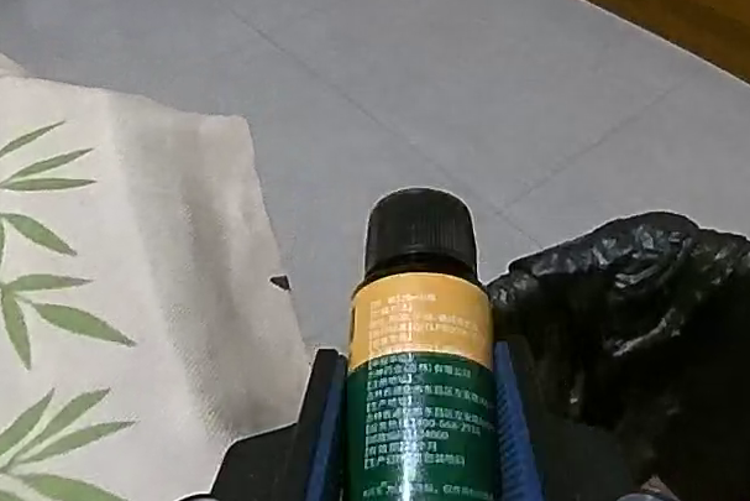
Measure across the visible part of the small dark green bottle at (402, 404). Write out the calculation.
Physical size ≈ 2.1 cm
Edge pixels: (346, 405), (493, 404)
Size in the image = √((493 − 346)² + (405 − 404)²) = 147 px
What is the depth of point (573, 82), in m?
1.193
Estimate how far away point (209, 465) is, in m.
0.143
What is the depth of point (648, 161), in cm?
105.5
